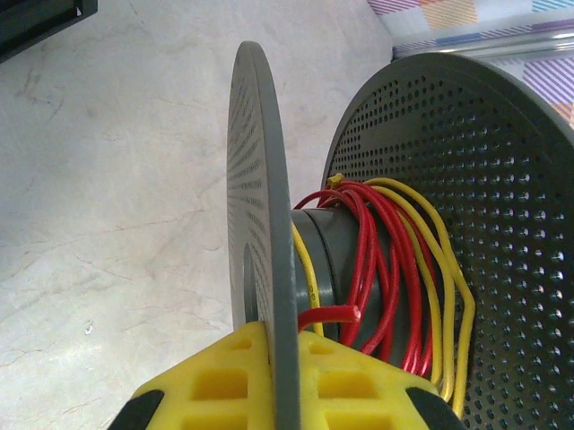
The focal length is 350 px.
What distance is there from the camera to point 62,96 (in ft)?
0.88

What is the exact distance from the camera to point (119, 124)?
1.009 ft

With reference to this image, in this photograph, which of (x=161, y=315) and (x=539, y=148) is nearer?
(x=539, y=148)

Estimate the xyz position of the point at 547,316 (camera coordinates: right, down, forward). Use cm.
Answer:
(7.1, 2.7, 9.3)

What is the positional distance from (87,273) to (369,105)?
0.882 feet

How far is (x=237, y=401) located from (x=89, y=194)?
28.4 cm

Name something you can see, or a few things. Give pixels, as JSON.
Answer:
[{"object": "cables", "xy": [386, 260]}, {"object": "spool", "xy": [261, 179]}]

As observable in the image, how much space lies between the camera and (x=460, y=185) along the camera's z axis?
120mm

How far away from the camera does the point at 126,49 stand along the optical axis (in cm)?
30.3

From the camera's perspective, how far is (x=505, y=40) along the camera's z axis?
71.6cm

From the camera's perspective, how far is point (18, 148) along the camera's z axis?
0.25 metres

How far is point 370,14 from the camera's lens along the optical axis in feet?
2.22

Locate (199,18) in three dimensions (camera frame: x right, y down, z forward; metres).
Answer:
(-0.085, -0.204, 0.360)

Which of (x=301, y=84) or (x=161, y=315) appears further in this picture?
(x=301, y=84)

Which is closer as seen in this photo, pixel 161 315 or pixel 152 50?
pixel 152 50

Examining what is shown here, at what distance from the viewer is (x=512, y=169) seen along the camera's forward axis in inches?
3.95

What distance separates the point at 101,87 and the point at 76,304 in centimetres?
18.5

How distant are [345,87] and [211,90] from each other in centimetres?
32.7
